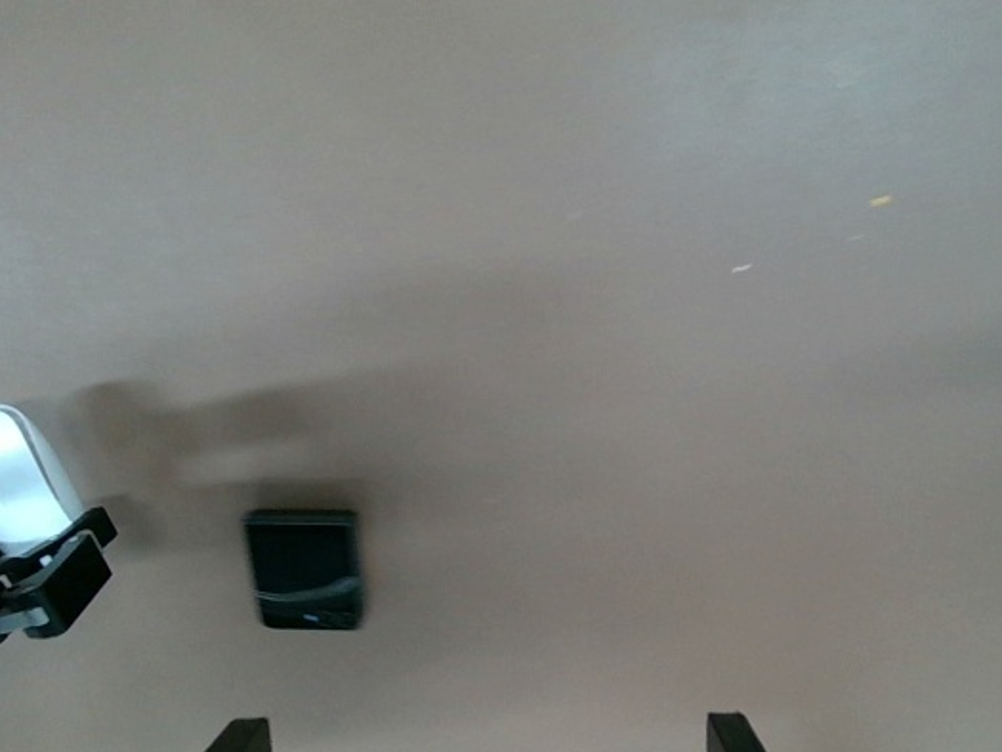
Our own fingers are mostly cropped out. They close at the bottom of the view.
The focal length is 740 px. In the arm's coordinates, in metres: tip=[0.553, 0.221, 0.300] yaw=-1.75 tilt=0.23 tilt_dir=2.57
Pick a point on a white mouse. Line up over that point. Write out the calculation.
White mouse: pixel (14, 485)
Spot straight below the gripper: (559, 397)
Gap right in the image: about -0.301 m
Gap up in the image: about -0.032 m
Image right, in the arm's axes = (cos(yaw), sin(yaw)) = (cos(-1.75), sin(-1.75)) = (-0.178, -0.984)
Image up, in the arm's axes = (-sin(yaw), cos(yaw)) = (0.984, -0.178)
Move = gap right * image right + gap up * image up = -0.301 * (-0.178, -0.984) + (-0.032) * (0.984, -0.178) = (0.022, 0.302) m
Goal = tip + move = (0.553, 0.221) + (0.022, 0.302) = (0.575, 0.523) m
Distance to move = sqrt(0.022^2 + 0.302^2) = 0.303 m
Lined up before moving (within 0.02 m)? 0.303 >= 0.02, so no
